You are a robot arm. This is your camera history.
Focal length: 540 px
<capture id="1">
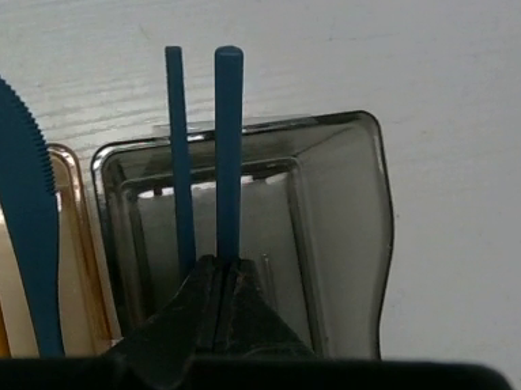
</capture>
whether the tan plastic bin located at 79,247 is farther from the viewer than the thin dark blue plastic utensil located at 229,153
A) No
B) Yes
B
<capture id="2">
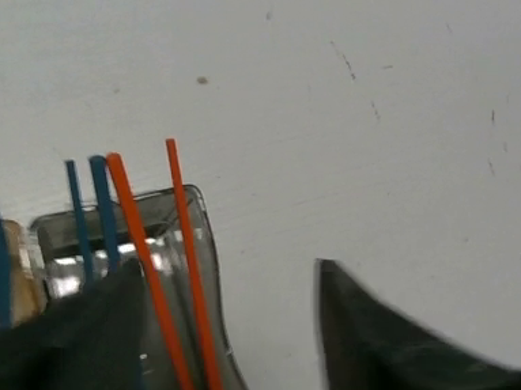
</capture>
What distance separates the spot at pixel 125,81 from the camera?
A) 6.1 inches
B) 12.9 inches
B
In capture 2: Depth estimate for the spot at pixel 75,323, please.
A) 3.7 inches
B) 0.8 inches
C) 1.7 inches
A
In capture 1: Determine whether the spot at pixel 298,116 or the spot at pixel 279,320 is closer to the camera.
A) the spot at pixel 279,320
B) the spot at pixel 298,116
A
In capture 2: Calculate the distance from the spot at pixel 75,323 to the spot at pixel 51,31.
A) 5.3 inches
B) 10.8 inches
B
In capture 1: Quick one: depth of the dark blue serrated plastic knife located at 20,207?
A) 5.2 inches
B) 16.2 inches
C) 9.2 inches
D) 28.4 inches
A
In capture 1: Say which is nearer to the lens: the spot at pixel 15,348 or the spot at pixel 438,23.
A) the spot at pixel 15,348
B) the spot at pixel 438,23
A
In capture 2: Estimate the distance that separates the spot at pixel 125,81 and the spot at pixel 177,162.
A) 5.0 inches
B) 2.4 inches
B
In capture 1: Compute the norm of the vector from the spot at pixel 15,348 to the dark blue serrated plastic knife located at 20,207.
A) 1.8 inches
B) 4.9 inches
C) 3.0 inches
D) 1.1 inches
C
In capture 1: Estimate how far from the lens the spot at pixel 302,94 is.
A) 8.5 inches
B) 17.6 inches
A
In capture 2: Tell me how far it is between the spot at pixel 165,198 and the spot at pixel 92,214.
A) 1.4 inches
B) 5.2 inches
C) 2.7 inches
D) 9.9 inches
A
